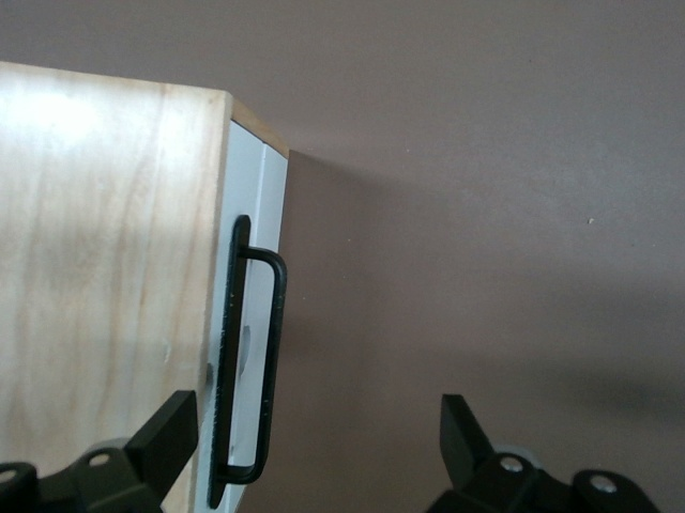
Prompt: Next: overall length of the handle.
Response: 6.2 inches

Prompt: The handle — depth?
Response: 10.6 inches

Prompt: Tell me the width of the handle in the real world.
Response: 1.5 inches

